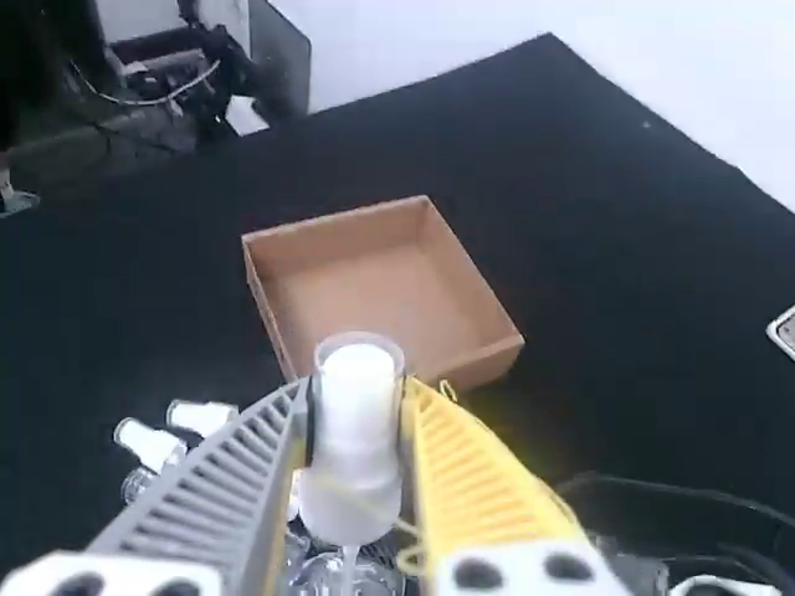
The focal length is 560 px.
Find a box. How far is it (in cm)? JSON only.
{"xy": [374, 292], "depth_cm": 46.7}
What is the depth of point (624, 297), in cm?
48.5
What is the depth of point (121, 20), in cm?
120.3
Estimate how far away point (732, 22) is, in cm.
54.1
